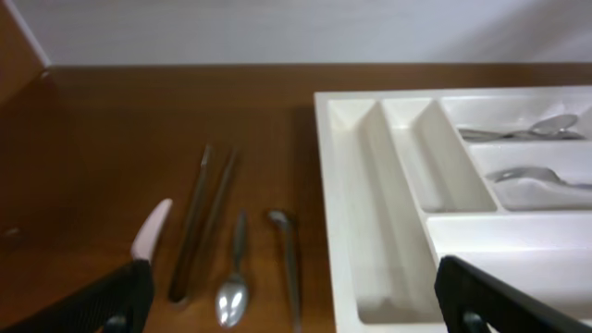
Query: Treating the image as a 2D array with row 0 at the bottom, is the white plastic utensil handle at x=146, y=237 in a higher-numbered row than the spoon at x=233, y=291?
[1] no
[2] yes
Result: [2]
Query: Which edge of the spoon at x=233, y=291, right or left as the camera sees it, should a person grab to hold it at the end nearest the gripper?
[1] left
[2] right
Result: [2]
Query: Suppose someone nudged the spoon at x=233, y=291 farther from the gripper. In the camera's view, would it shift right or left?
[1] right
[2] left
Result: [2]
